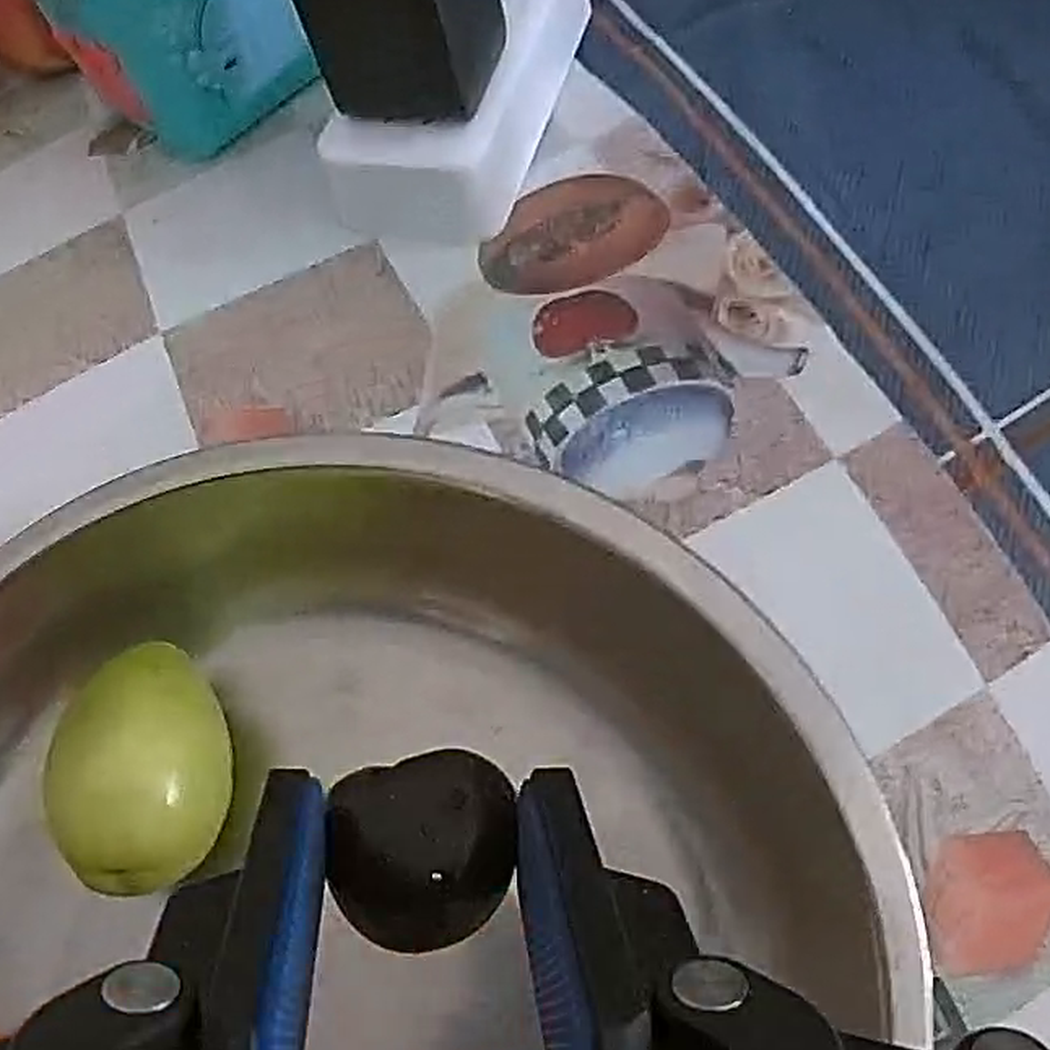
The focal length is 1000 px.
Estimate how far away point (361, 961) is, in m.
0.188
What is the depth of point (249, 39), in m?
0.271
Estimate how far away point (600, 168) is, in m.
0.261
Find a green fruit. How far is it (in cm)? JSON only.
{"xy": [135, 787], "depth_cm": 17.8}
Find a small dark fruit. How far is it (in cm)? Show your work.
Location: (421, 846)
Opposite edges: (421, 754), (421, 953)
Apparent size = 953 - 754 = 199 px
True size ≈ 2.5 cm
Depth = focal length × true size / apparent size = 1000 × 2.5 / 199 = 12.6 cm
